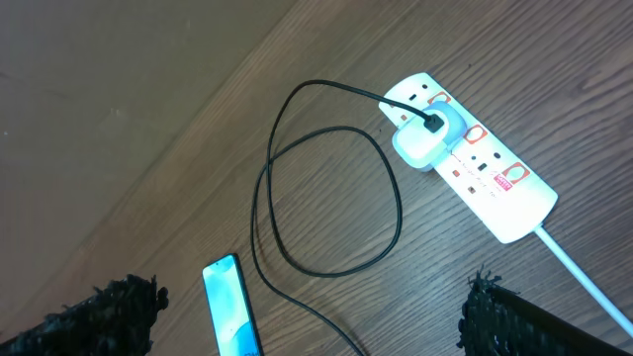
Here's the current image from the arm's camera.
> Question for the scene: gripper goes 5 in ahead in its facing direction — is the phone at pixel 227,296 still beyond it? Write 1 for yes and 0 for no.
1
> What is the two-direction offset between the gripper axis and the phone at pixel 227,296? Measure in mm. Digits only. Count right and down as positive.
-130, 290
